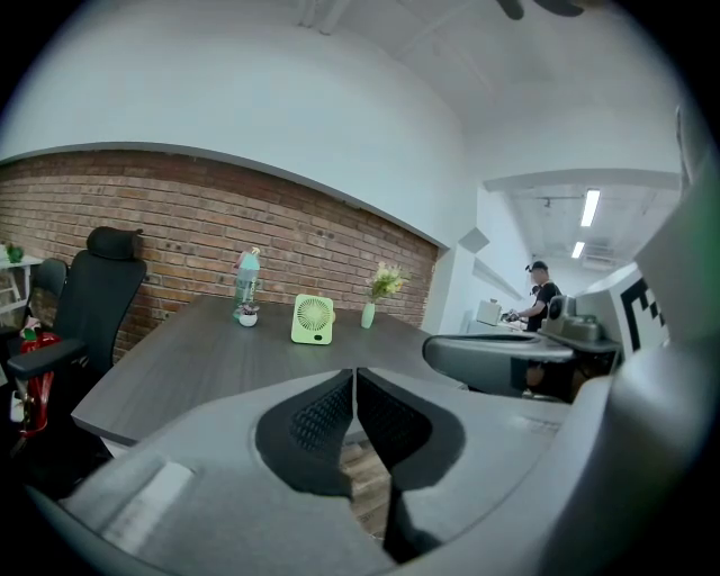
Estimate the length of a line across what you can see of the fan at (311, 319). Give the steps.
True size ≈ 13.2 cm
Opposite edges: (293, 317), (332, 322)
Size in the image = √((332 − 293)² + (322 − 317)²) = 39 px
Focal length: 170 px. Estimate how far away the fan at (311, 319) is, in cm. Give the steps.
Depth = focal length × true size ÷ size in the image = 170 × 13.2 ÷ 39 = 57.5 cm
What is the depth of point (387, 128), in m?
0.909
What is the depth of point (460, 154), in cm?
138.1
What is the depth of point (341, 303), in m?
1.101
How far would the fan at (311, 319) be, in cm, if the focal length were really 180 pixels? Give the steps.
Depth = focal length × true size ÷ size in the image = 180 × 13.2 ÷ 39 = 60.9 cm
